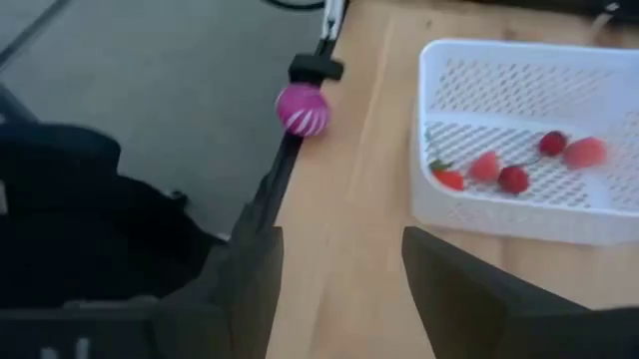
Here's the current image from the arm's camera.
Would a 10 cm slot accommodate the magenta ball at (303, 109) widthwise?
Yes

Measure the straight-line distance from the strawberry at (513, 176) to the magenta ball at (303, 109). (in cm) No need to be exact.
20 cm

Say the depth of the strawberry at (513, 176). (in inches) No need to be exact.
11 in

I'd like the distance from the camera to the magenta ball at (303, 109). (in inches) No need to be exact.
12 in

